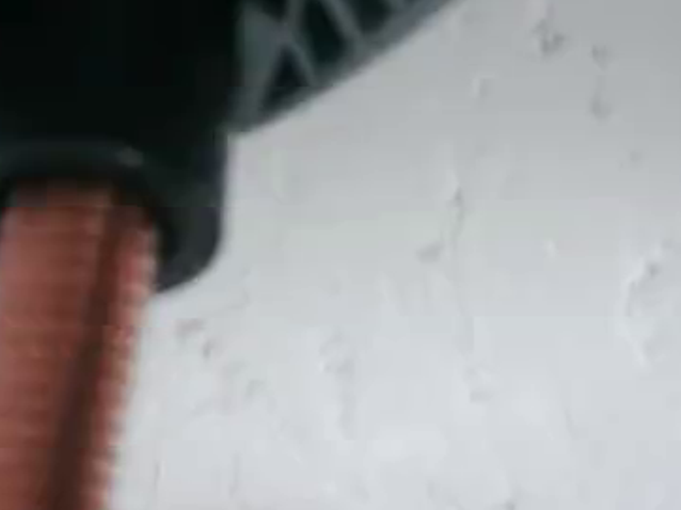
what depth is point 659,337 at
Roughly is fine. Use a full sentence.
Point 659,337 lies at roughly 8 inches from the camera.
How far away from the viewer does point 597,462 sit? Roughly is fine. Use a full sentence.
Point 597,462 appears at a camera distance of 8 inches.
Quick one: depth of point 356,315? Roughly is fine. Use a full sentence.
From the lens, point 356,315 is about 8 inches away.
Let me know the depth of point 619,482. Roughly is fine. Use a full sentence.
From where the picture was taken, point 619,482 is about 8 inches away.
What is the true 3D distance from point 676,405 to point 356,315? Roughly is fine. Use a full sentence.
The segment joining point 676,405 and point 356,315 has a length of 3 inches.
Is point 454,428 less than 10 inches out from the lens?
yes
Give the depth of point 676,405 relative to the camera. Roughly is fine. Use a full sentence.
The camera is separated from point 676,405 by 8 inches.
